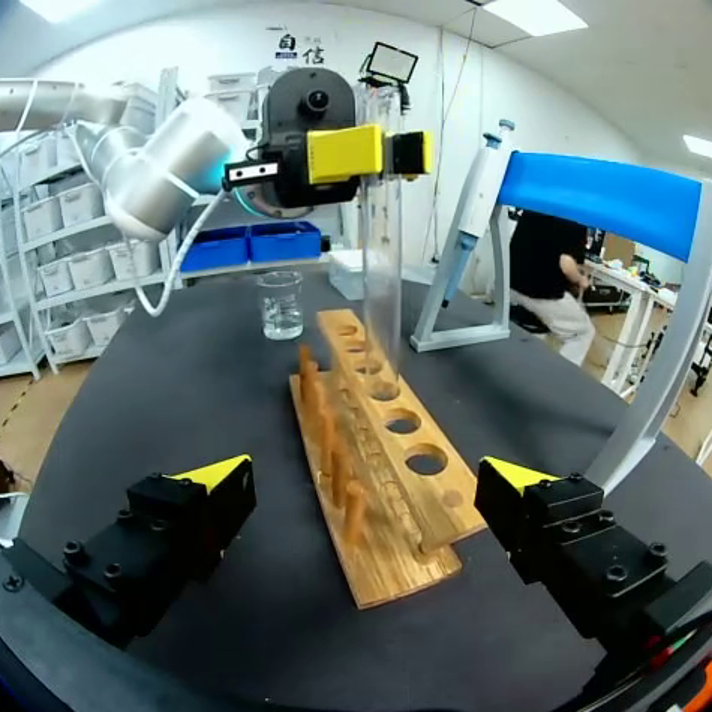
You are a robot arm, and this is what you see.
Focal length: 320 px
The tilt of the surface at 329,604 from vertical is 90 degrees.
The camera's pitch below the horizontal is 31 degrees.
